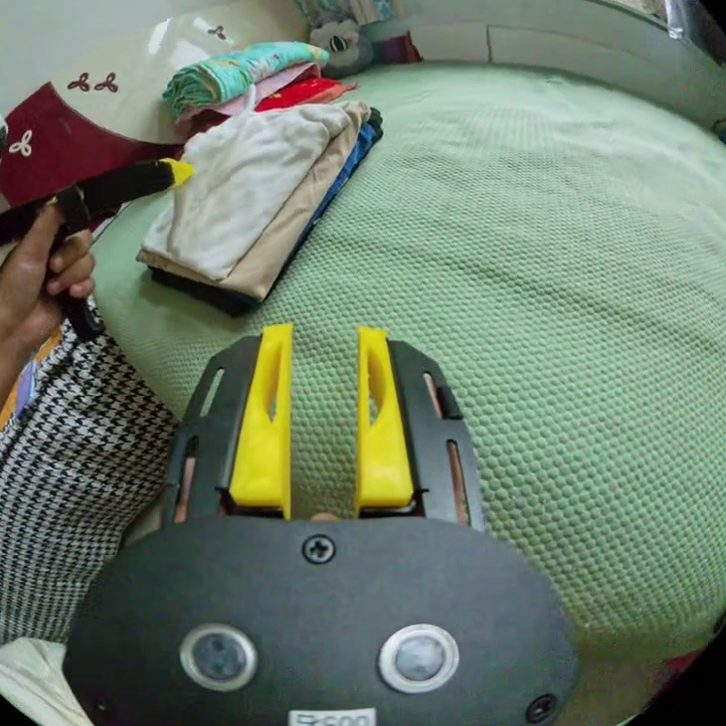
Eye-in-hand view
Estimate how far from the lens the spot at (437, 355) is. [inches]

Approximately 7.4 in.

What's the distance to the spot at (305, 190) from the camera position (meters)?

Approximately 0.265 m.

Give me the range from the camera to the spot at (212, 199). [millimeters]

Approximately 286 mm.

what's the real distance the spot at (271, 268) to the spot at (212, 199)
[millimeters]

Approximately 166 mm.

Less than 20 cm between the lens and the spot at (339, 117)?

No.

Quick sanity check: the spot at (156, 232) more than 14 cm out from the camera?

Yes.

